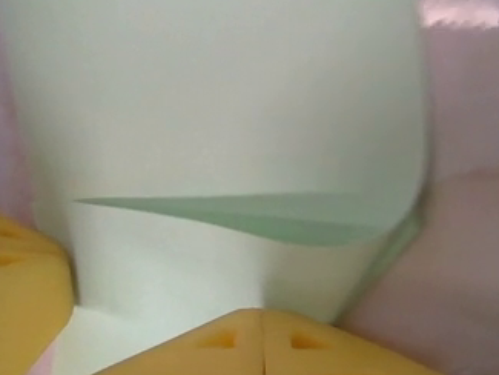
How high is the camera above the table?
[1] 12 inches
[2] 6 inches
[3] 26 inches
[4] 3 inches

4

